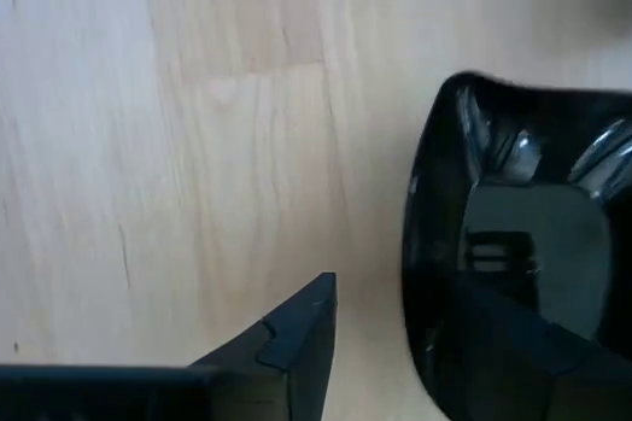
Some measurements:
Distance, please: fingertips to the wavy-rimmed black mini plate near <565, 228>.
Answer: About 5.2cm.
